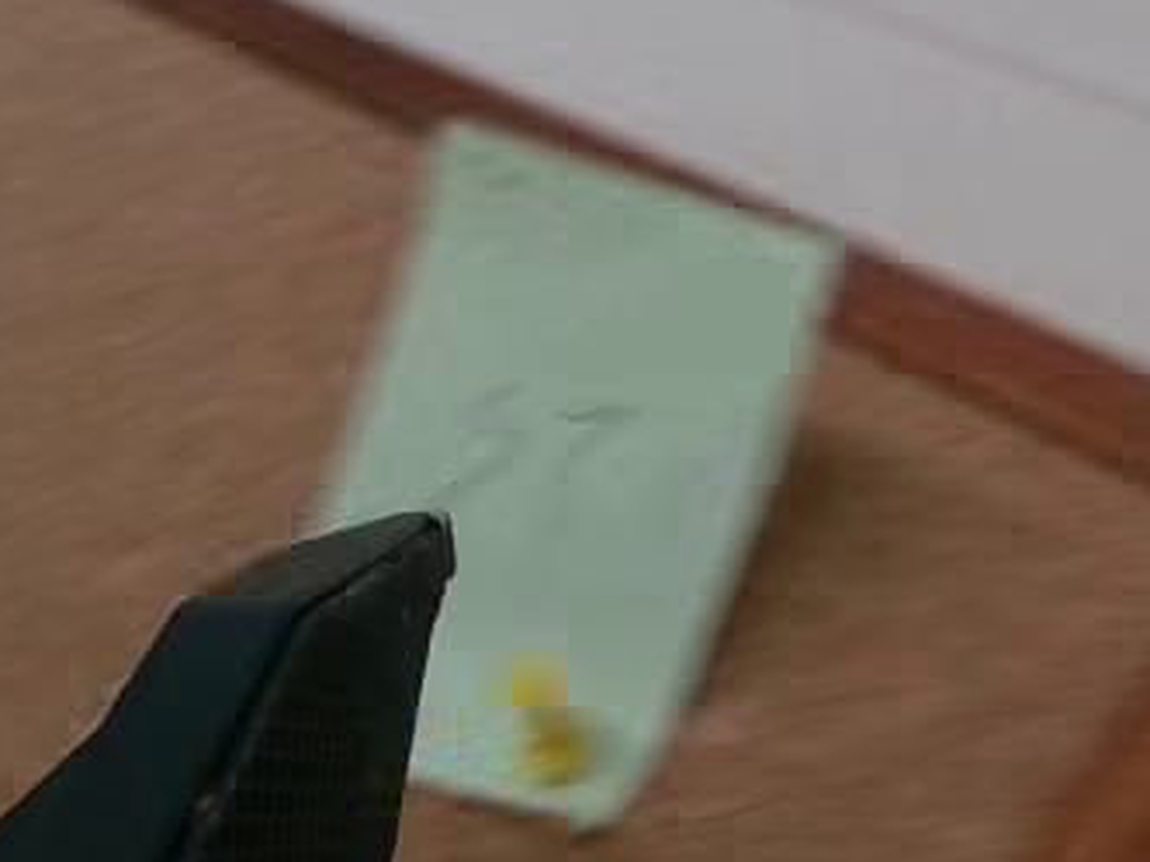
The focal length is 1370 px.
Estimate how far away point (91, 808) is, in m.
0.06
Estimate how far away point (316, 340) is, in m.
0.20
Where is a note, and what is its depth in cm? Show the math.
Position in the image: (590, 434)
Endpoints: (453, 792), (648, 179)
Apparent span = √((648 - 453)² + (792 - 179)²) = 643 px
Actual span ≈ 7.2 cm
Depth = focal length · actual span / apparent span = 1370 · 7.2 / 643 = 15.3 cm
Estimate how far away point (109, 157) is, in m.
0.23
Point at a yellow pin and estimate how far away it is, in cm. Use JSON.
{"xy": [538, 721], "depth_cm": 15.1}
